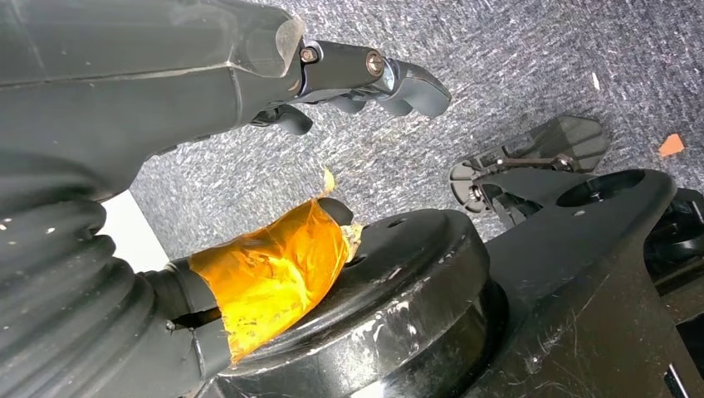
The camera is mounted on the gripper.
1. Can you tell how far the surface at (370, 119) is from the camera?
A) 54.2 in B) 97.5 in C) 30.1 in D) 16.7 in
C) 30.1 in
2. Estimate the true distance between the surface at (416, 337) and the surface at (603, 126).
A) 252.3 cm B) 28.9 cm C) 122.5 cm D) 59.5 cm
D) 59.5 cm
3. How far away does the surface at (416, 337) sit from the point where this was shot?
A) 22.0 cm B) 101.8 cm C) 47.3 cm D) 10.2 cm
D) 10.2 cm
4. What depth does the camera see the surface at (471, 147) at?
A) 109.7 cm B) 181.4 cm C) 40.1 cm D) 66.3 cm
D) 66.3 cm
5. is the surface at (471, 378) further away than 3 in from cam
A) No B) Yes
B) Yes
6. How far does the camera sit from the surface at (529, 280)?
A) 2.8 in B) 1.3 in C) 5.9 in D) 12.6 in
C) 5.9 in
